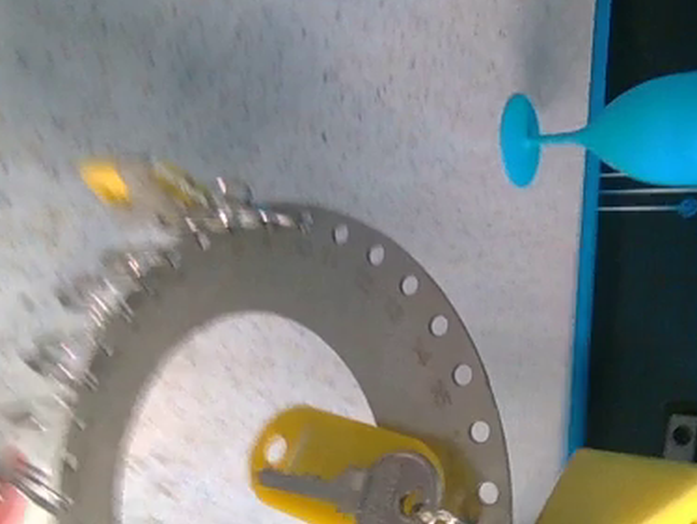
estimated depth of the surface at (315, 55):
39 cm
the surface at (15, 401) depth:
27 cm
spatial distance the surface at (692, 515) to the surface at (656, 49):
73 cm
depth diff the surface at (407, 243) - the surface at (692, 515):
34 cm
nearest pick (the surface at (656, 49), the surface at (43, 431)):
the surface at (43, 431)
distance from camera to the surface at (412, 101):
47 cm
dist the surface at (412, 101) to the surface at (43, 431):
29 cm
